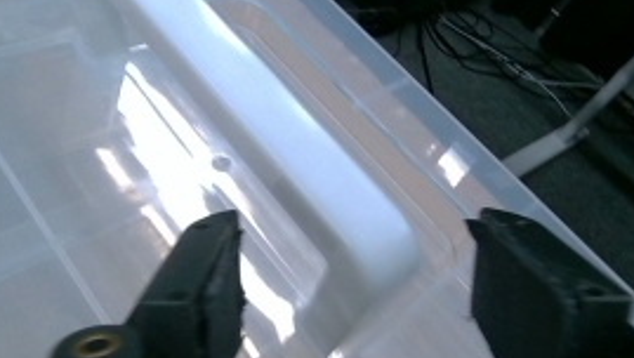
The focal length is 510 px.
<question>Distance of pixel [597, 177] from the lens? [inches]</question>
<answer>63.2in</answer>
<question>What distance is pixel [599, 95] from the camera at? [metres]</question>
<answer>1.483m</answer>
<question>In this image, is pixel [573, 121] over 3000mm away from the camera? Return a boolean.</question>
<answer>false</answer>
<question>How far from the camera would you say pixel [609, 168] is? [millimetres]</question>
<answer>1650mm</answer>
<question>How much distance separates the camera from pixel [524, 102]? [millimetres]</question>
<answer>1722mm</answer>
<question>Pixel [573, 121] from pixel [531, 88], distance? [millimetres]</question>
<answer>257mm</answer>
